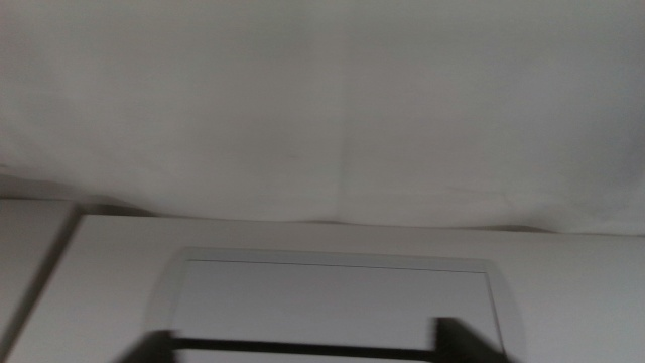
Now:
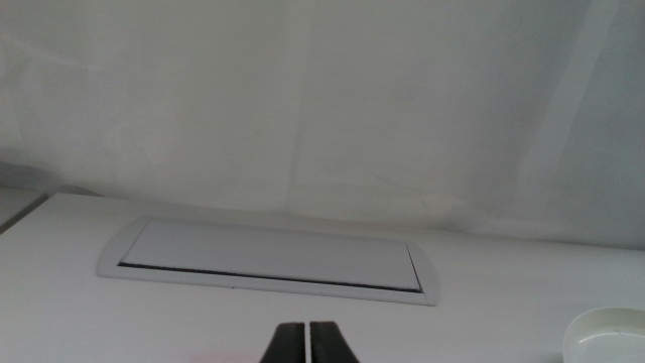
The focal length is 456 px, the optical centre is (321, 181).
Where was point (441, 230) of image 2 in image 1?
[528, 233]
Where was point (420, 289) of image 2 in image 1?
[503, 353]
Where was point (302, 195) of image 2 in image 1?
[356, 208]
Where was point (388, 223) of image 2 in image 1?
[461, 226]
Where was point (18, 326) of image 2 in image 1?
out of view
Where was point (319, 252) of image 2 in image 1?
[379, 294]
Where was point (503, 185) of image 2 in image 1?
[618, 189]
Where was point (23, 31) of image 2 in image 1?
out of view
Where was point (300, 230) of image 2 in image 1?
[356, 254]
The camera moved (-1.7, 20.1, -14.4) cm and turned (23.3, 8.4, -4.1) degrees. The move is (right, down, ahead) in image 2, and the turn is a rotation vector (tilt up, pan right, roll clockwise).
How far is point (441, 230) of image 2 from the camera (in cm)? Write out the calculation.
Match in image 1: (528, 233)
Lens distortion: small
With the camera's turn undone = (528, 233) rotated by (-23.3, -8.4, 4.1) degrees = (463, 447)
Shift in y = 447 - 230 = 217 px
Pixels from centre = 447 - 181 = 266 px
Depth = (focal length * move down - pixels from centre * move ahead) / shift = (456 * 20.1 - 266 * (-14.4)) / 217 = (9165.6 - (-3830.4)) / 217 = 12996 / 217 = 59.9 cm
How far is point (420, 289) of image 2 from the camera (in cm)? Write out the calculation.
Match in image 1: (503, 353)
Lens distortion: small
With the camera's turn undone = (503, 353) rotated by (-23.3, -8.4, 4.1) degrees = (447, 617)
Shift in y = 617 - 289 = 328 px
Pixels from centre = 617 - 181 = 436 px
Depth = (focal length * move down - pixels from centre * move ahead) / shift = (456 * 20.1 - 436 * (-14.4)) / 328 = (9165.6 - (-6278.4)) / 328 = 15444 / 328 = 47.1 cm
